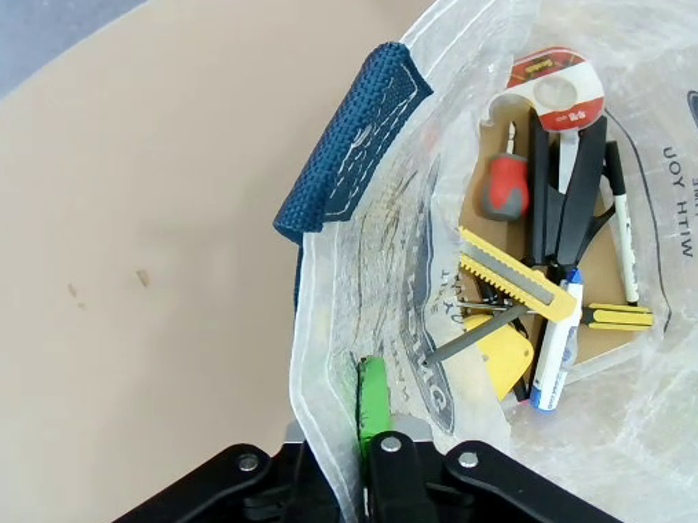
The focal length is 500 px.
Q1. How far away does the surface at (212, 425) sit from the point where this was shot? Roughly is fine.
A1. 0.34 m

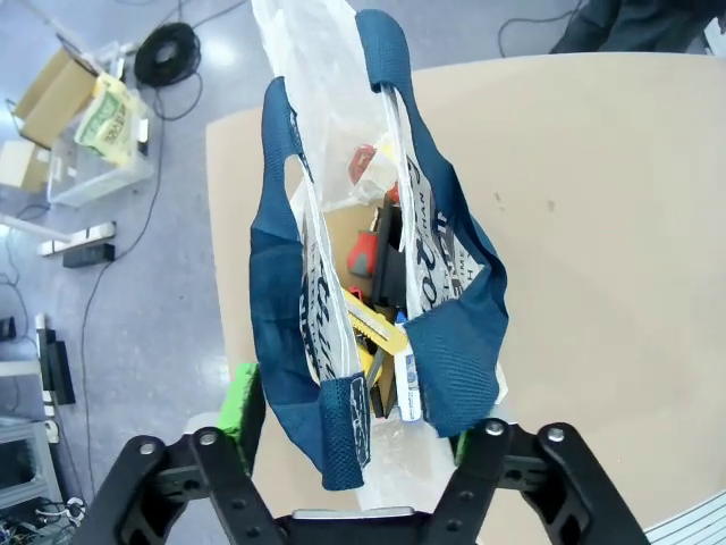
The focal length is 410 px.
Q2. How far away does the surface at (689, 161) sit from the point where this was shot? Roughly is fine.
A2. 0.37 m

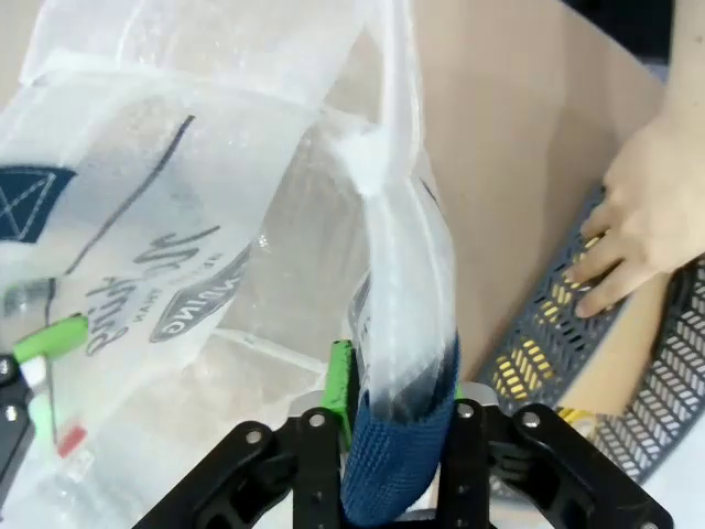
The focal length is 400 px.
Q3. How far away does the surface at (295, 382) sit from the point where this was shot? Roughly is fine.
A3. 0.40 m

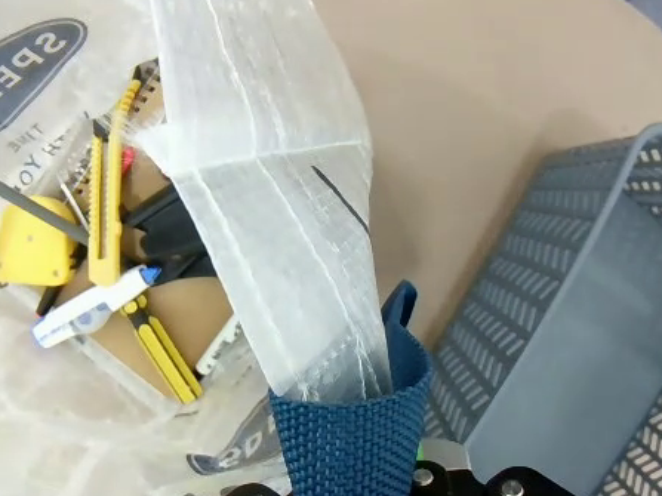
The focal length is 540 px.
Q4. How far away does the surface at (553, 419) sit from the point where this was shot? Roughly is fine.
A4. 0.38 m

